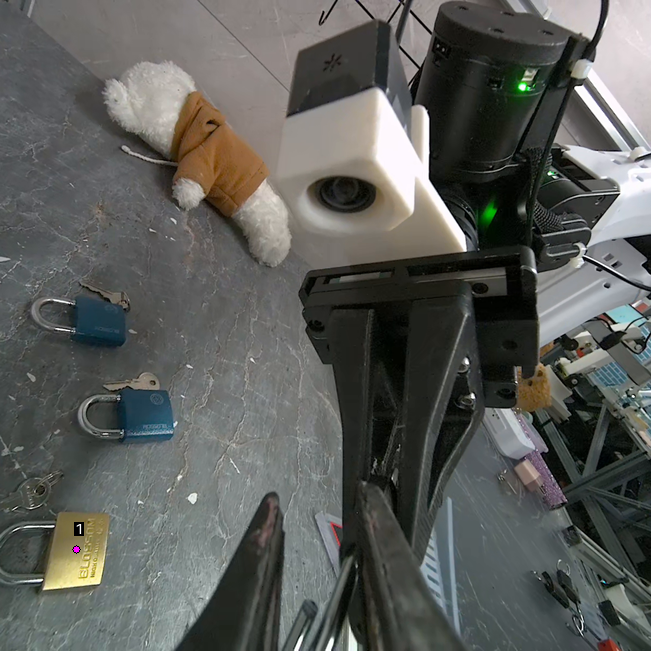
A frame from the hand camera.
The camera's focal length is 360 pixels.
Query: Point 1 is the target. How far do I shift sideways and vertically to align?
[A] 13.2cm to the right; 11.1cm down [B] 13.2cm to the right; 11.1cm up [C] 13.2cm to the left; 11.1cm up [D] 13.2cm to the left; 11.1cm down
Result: [D]
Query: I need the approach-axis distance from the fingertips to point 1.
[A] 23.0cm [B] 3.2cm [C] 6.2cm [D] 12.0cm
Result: [C]
